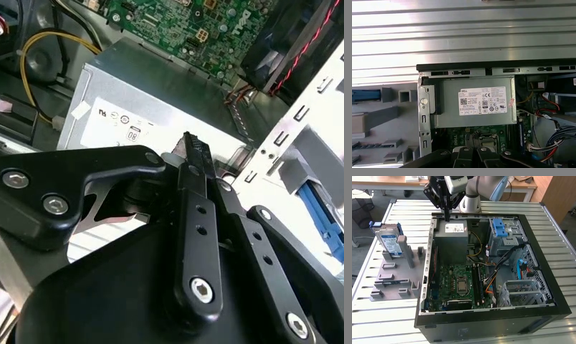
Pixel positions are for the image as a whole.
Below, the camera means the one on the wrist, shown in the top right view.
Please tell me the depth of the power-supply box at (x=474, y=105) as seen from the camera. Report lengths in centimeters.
Somewhere near 22 centimeters.

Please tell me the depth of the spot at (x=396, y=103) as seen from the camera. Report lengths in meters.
0.37 meters, roughly.

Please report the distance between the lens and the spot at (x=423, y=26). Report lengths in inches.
About 15 inches from the camera.

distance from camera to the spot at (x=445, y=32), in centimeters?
Its depth is about 38 centimeters.

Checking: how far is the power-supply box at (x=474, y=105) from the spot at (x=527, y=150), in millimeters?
That's roughly 230 millimeters.

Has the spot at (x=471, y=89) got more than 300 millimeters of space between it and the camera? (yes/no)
No

